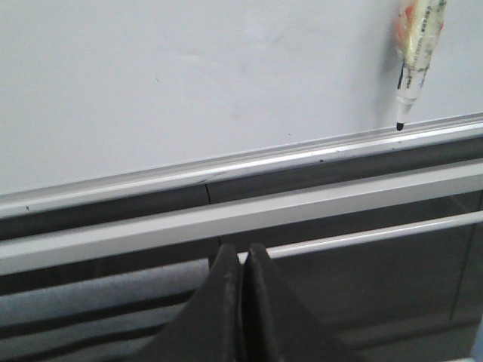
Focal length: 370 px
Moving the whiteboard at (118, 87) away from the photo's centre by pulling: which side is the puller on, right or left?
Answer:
Left.
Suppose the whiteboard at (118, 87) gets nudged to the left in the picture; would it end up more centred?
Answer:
No.
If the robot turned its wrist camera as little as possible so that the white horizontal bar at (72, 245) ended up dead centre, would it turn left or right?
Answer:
Left.
